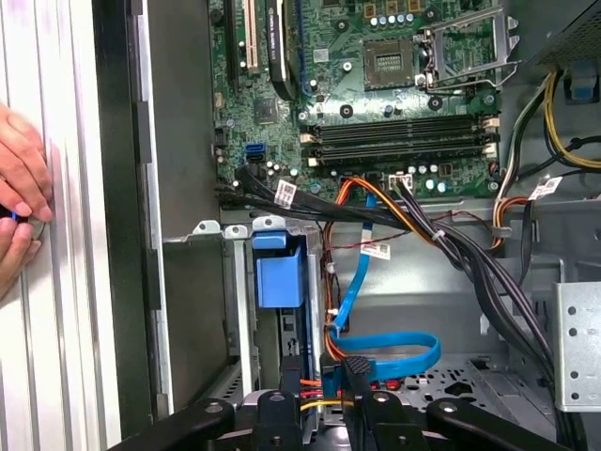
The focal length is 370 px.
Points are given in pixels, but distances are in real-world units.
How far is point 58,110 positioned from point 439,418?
1.454 feet

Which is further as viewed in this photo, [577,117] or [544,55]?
[577,117]

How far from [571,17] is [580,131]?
4.99 inches

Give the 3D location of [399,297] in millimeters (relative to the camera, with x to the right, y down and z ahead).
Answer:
(93, 62, 342)

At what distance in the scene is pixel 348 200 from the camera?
12.74 inches

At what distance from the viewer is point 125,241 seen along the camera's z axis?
0.189m

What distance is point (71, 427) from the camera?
1.284 feet

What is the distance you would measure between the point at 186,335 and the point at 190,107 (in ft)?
0.552

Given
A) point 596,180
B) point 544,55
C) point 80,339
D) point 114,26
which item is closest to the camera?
point 114,26

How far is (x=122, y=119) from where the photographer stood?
18.8 centimetres

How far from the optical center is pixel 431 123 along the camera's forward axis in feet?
1.017

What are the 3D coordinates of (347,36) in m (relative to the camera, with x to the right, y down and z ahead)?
(0.044, -0.170, 0.325)

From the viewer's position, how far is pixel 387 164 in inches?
12.53

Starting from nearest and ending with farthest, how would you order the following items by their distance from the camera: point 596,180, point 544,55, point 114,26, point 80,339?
point 114,26
point 544,55
point 596,180
point 80,339

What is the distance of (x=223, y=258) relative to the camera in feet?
1.177

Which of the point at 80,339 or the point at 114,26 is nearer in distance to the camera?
the point at 114,26

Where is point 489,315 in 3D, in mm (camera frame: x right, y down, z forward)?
(113, 51, 219)

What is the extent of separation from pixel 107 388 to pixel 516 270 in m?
0.400

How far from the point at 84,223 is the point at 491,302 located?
14.94 inches

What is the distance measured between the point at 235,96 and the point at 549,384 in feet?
1.032

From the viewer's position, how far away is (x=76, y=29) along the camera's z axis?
1.251 feet

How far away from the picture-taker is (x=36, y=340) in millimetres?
397

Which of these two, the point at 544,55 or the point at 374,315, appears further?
the point at 374,315
